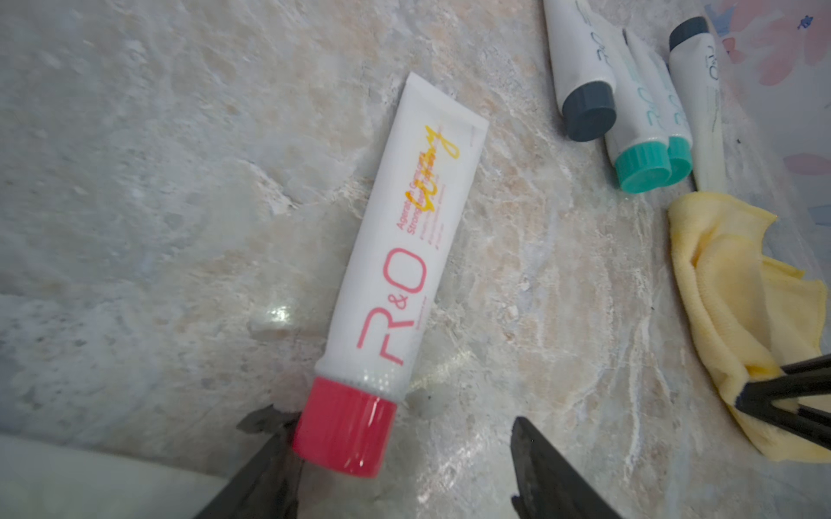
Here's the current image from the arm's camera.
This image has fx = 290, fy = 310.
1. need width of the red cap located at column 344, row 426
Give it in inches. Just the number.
1.1
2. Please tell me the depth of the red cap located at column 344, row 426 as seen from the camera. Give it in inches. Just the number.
3.2
